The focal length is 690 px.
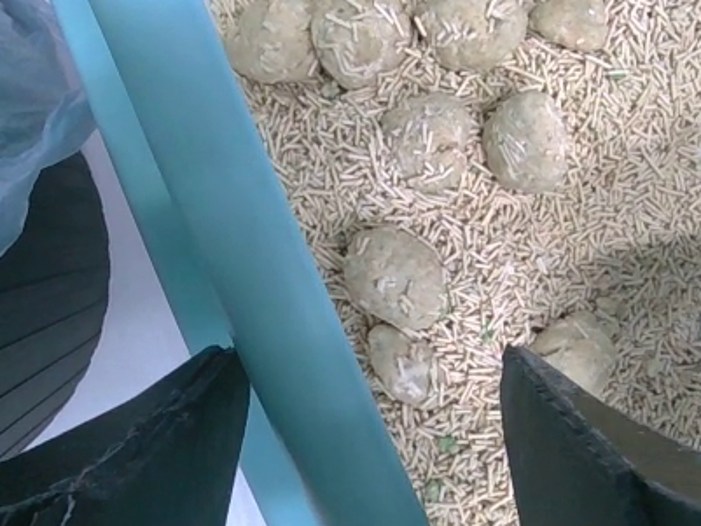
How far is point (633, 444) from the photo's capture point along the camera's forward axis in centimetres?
8.9

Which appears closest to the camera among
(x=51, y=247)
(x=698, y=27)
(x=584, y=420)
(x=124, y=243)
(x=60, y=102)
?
(x=584, y=420)

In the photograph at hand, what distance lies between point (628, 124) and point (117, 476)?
0.210m

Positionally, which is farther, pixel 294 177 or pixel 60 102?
pixel 294 177

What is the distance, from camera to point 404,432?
0.235m

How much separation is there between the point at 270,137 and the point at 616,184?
0.123 m

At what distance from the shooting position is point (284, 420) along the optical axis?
0.363ft

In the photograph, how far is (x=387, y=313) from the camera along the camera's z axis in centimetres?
22.4

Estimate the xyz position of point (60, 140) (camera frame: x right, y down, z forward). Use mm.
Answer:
(-61, -26, 146)

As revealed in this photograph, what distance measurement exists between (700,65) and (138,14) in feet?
0.670

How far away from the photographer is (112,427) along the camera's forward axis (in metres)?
0.097

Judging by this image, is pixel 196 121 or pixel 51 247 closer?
pixel 196 121

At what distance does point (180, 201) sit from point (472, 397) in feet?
0.514

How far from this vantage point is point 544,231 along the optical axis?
9.44 inches

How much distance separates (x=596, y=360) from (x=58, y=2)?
7.49 inches

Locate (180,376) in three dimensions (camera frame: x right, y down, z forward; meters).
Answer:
(-0.030, 0.020, 0.122)

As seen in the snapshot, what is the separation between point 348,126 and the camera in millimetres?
233

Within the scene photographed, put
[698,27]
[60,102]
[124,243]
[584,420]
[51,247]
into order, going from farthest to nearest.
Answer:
[124,243] → [698,27] → [51,247] → [60,102] → [584,420]

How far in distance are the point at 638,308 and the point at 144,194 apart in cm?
17.2

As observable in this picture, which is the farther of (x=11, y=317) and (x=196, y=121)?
(x=11, y=317)

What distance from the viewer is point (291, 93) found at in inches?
9.34

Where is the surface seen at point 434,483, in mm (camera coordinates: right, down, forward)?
(29, 76, 233)

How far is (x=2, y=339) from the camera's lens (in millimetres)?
177
